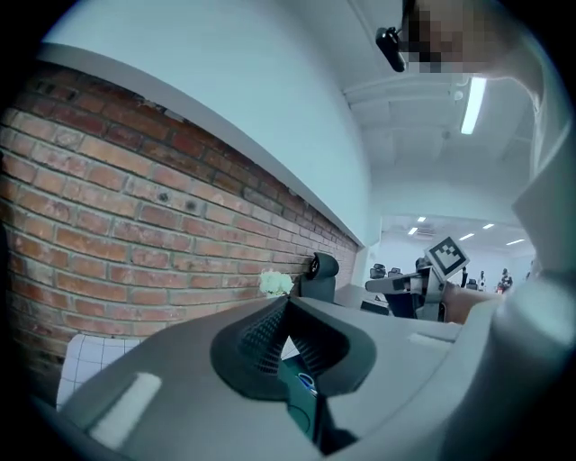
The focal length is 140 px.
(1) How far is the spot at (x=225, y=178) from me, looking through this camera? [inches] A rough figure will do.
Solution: About 17 inches
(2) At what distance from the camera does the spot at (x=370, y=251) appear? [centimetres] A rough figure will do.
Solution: About 226 centimetres
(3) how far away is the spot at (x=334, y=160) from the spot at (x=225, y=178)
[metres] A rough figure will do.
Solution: About 0.71 metres
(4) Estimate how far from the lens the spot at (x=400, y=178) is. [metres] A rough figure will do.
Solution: About 2.08 metres
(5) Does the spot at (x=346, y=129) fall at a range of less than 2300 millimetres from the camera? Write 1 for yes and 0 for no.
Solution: 1
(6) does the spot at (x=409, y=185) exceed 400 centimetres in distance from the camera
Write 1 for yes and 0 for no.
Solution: 0
